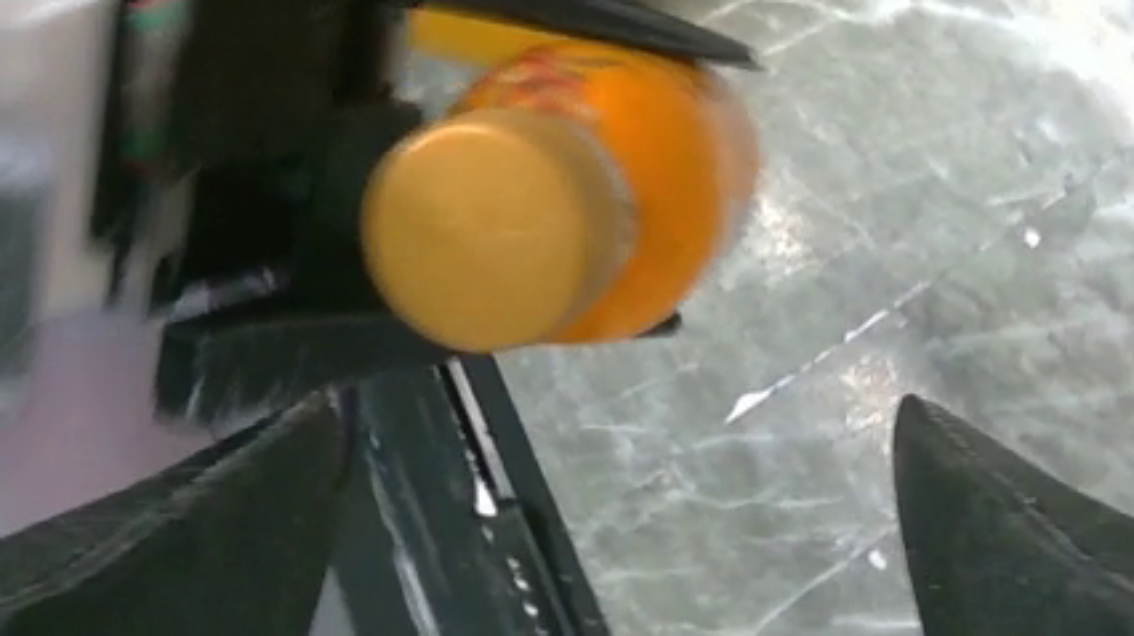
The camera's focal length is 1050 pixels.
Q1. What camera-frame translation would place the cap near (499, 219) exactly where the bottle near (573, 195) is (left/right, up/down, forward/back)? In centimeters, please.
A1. 1.2 cm right, 0.4 cm up, 0.3 cm back

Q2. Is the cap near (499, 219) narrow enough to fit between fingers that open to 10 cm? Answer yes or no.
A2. yes

